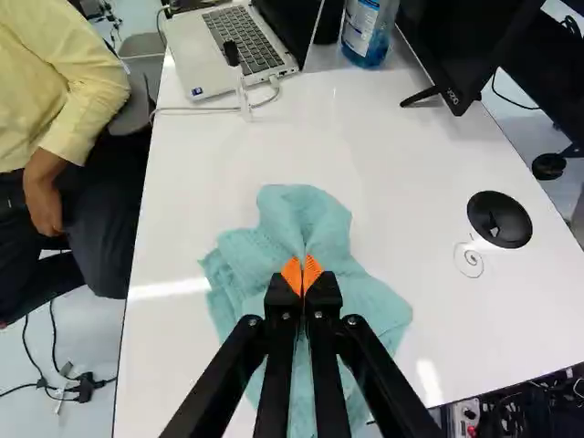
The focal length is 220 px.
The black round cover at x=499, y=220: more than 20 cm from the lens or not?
yes

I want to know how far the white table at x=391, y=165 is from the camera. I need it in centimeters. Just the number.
34.3

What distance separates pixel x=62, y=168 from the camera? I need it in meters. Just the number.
0.455

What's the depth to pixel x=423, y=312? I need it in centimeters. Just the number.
25.7

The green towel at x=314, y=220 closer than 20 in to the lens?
yes

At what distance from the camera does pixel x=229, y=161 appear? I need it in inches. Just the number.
13.6

